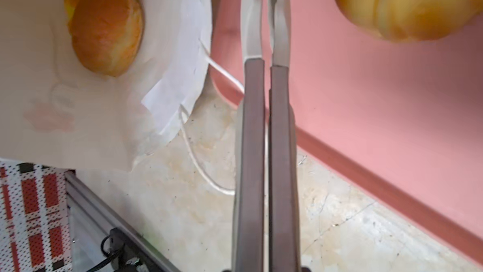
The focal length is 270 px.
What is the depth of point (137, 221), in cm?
40.2
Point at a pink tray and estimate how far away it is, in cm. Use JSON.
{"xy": [441, 122], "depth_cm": 15.2}
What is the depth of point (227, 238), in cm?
28.2
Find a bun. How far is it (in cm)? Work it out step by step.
Position in the image: (106, 24)
Endpoints: (73, 15), (140, 40)
Apparent size = sqrt((140 - 73)^2 + (40 - 15)^2) = 72 px
Physical size ≈ 6.9 cm
Depth = focal length * physical size / apparent size = 270 * 6.9 / 72 = 25.9 cm
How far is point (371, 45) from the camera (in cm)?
16.8
